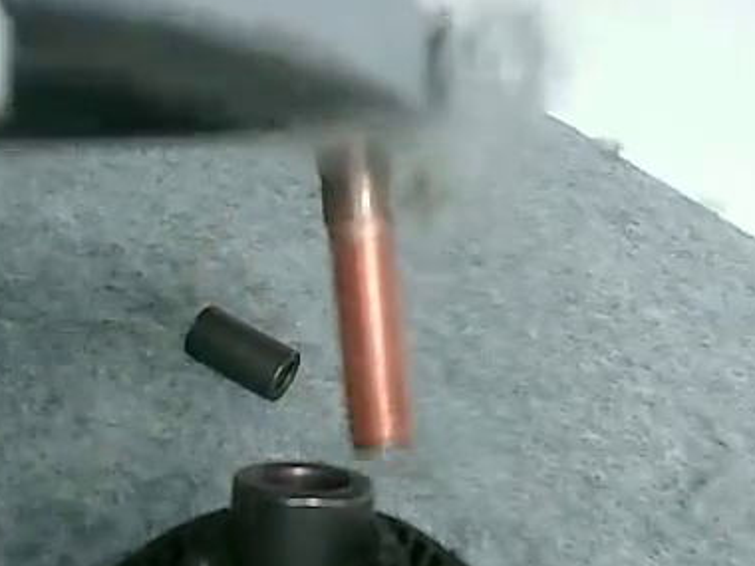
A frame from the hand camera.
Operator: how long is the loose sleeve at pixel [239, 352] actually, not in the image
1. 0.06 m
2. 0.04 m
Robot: 2
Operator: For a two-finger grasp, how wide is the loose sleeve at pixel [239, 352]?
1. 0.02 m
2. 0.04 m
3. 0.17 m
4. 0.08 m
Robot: 1
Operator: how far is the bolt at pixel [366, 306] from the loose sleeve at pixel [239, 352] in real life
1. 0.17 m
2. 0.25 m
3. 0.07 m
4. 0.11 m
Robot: 1
